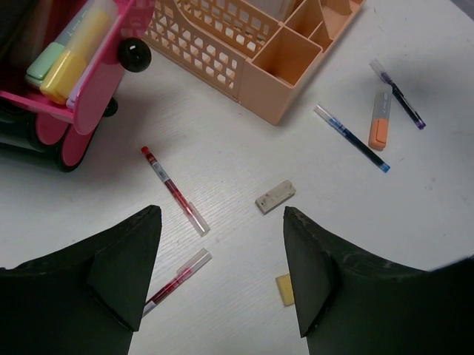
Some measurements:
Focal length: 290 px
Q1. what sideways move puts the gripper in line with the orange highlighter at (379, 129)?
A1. 22 centimetres right

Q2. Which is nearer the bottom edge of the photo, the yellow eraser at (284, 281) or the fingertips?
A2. the yellow eraser at (284, 281)

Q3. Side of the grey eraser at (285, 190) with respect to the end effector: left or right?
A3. right

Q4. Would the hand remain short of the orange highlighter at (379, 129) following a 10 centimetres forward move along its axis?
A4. yes

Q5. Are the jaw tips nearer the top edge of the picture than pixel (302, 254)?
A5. yes

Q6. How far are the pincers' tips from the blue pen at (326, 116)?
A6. 35 centimetres

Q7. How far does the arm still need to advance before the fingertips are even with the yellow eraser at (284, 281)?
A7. 4 centimetres

